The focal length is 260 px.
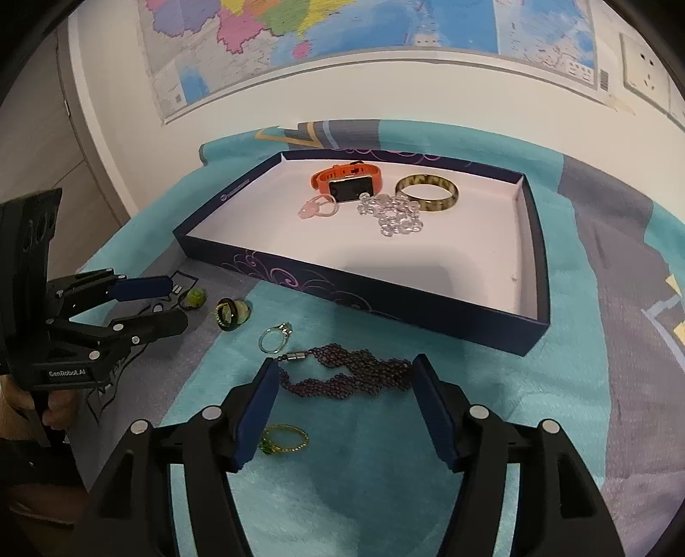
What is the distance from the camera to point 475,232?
18.8 centimetres

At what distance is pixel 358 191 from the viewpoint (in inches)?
9.11

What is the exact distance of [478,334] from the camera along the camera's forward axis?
4.84 inches

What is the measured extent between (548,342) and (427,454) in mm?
97

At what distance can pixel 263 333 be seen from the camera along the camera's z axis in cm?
15.9

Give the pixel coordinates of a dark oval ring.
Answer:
(231, 313)

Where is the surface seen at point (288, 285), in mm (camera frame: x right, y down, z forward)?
(-37, -7, 175)

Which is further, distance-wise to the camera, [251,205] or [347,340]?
[251,205]

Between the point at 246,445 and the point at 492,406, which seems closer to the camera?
the point at 246,445

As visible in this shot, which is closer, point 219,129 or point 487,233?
point 487,233

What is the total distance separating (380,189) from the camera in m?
0.246

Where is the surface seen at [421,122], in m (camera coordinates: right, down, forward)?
(0.104, -0.234, 0.285)

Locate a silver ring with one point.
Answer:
[274,339]

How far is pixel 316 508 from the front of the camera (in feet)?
0.293

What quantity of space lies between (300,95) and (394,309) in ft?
1.283

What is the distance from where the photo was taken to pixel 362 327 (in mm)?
150

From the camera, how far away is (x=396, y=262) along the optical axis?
17.9cm

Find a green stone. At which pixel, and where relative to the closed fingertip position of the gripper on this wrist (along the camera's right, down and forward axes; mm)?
(285,439), offset (-30, 34, -16)

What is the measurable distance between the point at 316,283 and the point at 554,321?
155 mm

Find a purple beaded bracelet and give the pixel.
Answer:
(347,377)
